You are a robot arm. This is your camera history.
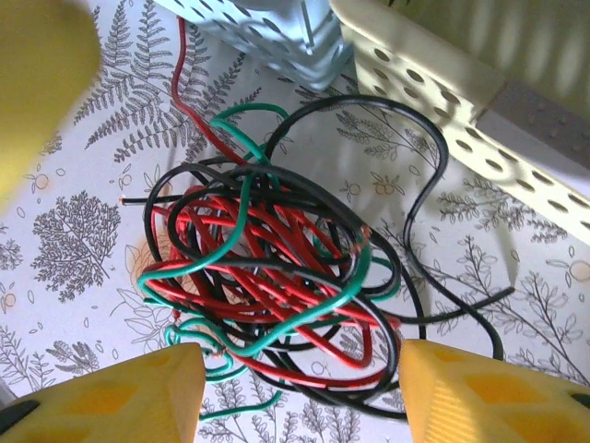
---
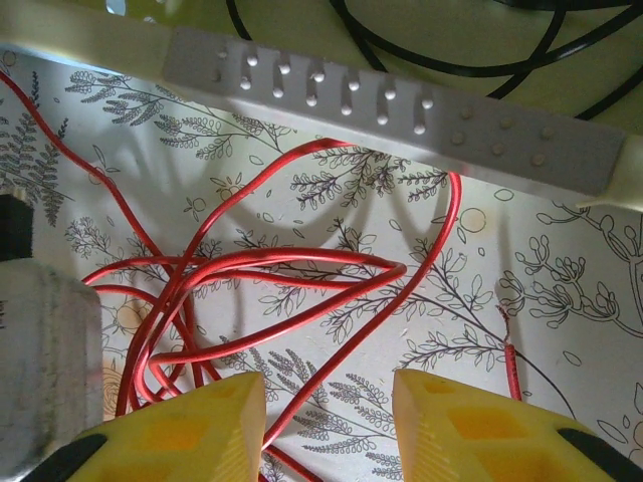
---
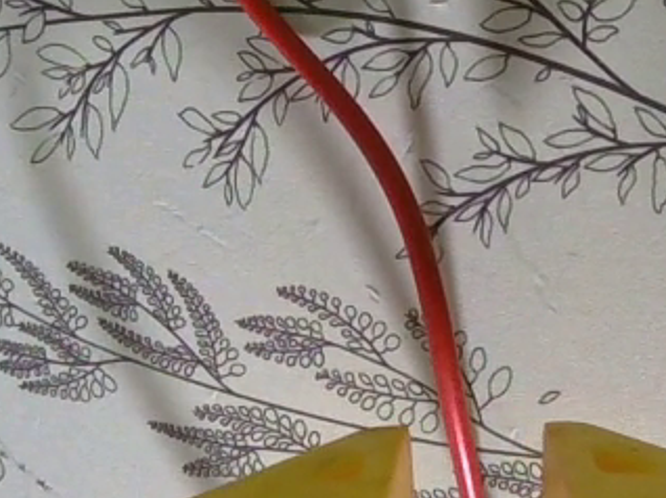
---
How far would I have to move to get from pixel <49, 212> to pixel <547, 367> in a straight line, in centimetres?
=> roughly 7.4 cm
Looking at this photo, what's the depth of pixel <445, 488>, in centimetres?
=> roughly 11.6 cm
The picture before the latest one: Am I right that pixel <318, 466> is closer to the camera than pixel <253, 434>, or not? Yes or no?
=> no
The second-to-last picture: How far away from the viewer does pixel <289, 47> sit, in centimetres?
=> roughly 15.2 cm
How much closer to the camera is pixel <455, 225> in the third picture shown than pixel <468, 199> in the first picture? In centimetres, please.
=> 6.7 cm
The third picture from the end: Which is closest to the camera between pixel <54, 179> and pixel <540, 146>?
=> pixel <540, 146>
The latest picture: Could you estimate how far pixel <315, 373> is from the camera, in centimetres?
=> roughly 11.8 cm
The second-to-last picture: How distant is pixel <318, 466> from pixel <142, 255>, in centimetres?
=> roughly 11.4 cm
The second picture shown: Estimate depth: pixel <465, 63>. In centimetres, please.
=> roughly 13.9 cm
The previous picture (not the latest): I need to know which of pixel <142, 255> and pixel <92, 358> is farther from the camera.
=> pixel <142, 255>
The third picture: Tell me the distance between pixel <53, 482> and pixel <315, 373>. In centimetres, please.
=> roughly 4.7 cm
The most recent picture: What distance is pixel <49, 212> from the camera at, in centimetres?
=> roughly 12.5 cm
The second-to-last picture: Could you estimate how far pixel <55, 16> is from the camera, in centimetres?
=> roughly 7.8 cm
